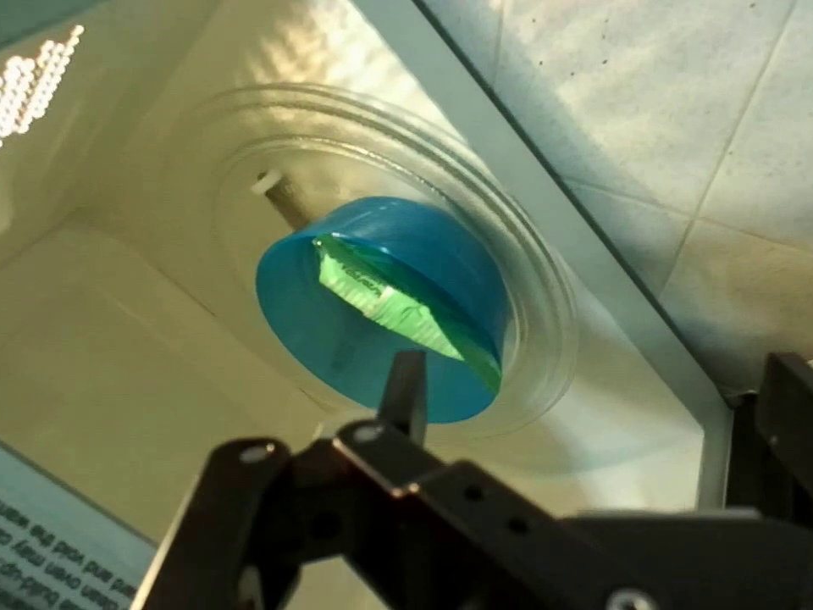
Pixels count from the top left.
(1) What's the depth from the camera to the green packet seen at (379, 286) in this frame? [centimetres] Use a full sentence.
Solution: From the viewpoint of this photo, the green packet seen at (379, 286) is 24.2 cm away.
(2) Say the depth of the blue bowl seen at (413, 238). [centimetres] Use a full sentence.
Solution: In this image, the depth of the blue bowl seen at (413, 238) is roughly 25.2 cm.
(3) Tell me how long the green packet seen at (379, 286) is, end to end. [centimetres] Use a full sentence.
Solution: The longest side of the green packet seen at (379, 286) is approximately 8.3 cm.
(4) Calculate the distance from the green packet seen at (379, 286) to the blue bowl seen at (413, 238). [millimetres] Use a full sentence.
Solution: The real-world distance between the green packet seen at (379, 286) and the blue bowl seen at (413, 238) is approximately 25 mm.
